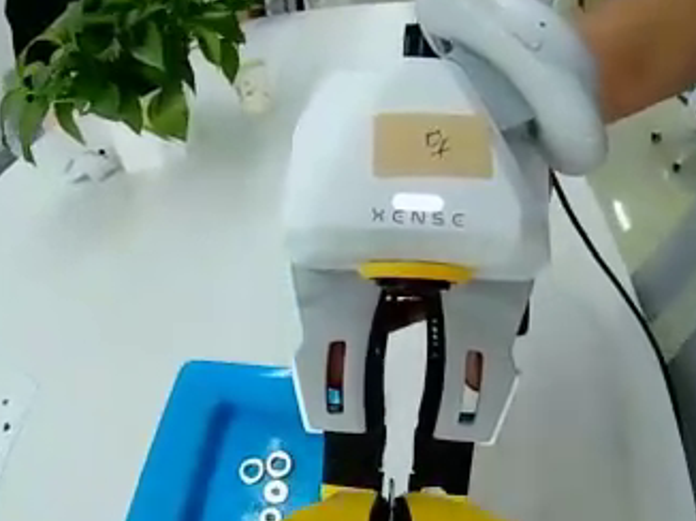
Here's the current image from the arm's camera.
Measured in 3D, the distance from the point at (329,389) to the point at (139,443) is 0.24m.
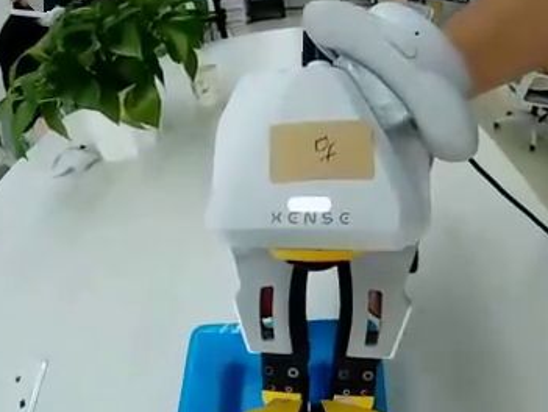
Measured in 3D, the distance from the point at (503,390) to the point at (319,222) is 0.22m.
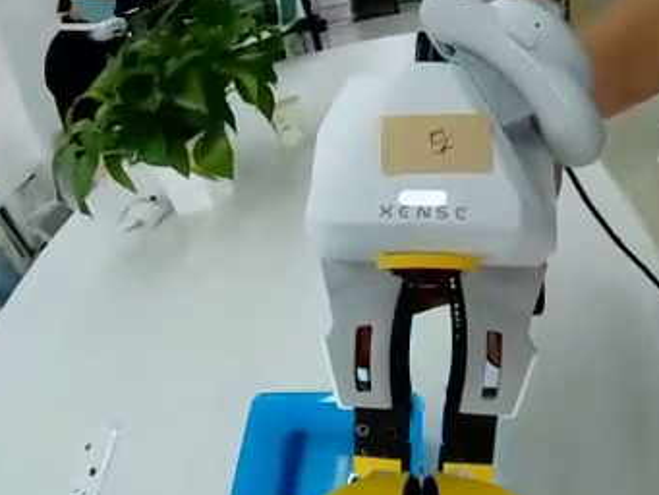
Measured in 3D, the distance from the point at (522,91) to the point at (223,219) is 0.57m.
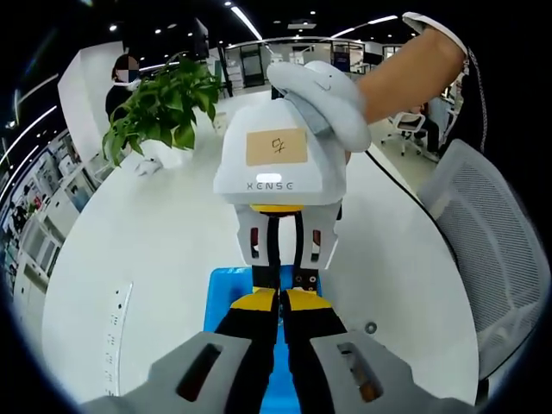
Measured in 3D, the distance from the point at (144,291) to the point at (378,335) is 0.35m.
